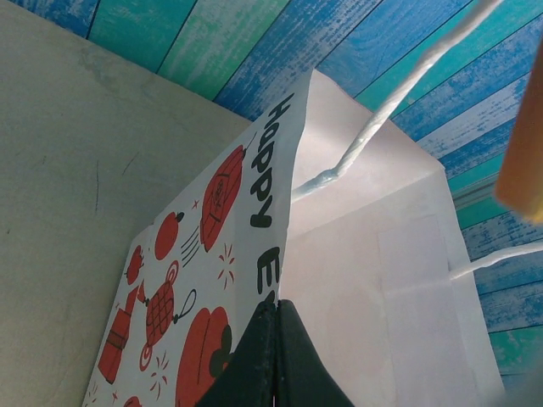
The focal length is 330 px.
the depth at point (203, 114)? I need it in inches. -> ~19.5 in.
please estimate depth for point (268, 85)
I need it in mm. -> ~524 mm.
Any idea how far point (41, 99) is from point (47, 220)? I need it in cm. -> ~14.0 cm.
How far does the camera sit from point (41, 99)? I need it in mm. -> ~350 mm.
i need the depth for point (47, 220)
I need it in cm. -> ~30.6 cm.
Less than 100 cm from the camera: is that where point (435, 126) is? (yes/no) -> Yes.
